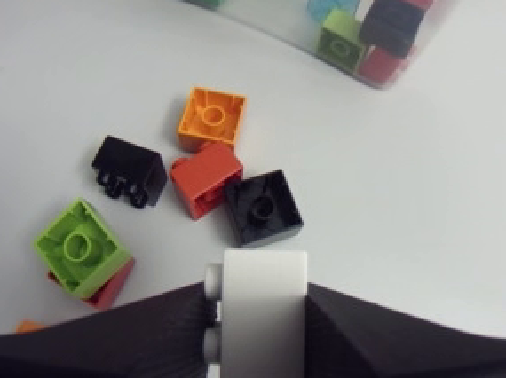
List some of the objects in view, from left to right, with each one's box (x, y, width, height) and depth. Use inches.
lime green toy brick: [34, 199, 97, 99]; 6.6 in
black toy brick: [92, 137, 75, 72]; 7.5 in
orange toy brick: [170, 142, 73, 78]; 7.6 in
orange toy brick: [178, 87, 69, 66]; 8.8 in
black toy brick: [225, 170, 79, 78]; 8.1 in
lime green toy brick: [316, 9, 50, 64]; 9.5 in

